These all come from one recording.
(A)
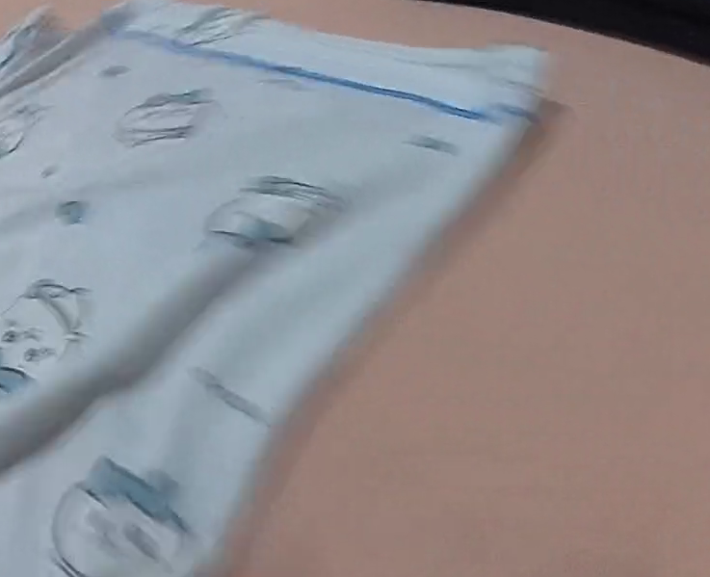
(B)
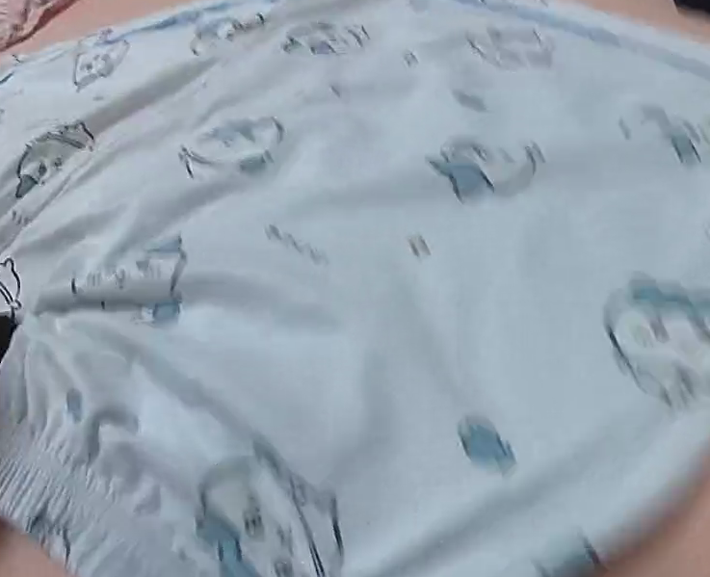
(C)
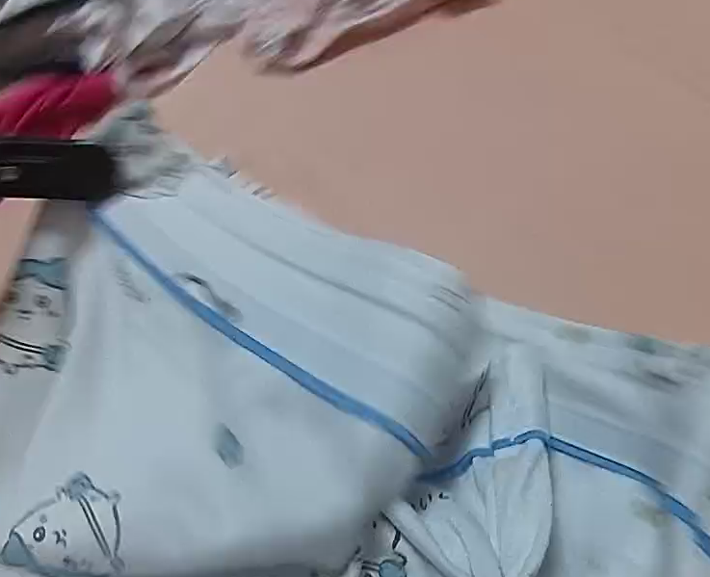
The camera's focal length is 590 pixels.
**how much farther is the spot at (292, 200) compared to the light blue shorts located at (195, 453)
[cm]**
Just about 11.6 centimeters.

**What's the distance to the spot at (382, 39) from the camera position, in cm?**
33.8 centimeters.

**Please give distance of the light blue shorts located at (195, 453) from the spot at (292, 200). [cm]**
roughly 13.8 centimeters

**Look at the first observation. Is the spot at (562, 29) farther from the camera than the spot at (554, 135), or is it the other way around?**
Looks like the spot at (562, 29).

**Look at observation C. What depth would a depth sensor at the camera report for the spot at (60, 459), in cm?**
Its depth is about 14.9 centimeters.

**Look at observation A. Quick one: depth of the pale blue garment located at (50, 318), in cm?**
15.8 centimeters or so.

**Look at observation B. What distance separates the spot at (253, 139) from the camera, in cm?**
Looks like 23.1 centimeters.

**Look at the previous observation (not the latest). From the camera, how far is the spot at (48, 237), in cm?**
Roughly 21.6 centimeters.

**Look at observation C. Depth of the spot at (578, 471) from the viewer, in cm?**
Depth: 12.0 centimeters.

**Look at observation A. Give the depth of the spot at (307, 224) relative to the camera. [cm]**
I'd estimate 16.7 centimeters.

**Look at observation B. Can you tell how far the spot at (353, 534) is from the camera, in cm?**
13.2 centimeters from the camera.

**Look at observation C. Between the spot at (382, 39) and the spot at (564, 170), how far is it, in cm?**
About 16.3 centimeters.

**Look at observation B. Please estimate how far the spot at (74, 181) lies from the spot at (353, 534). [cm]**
19.7 centimeters or so.

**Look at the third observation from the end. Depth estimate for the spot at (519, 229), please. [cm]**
Somewhere near 16.4 centimeters.

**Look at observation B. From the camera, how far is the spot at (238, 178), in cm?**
Its depth is about 21.5 centimeters.

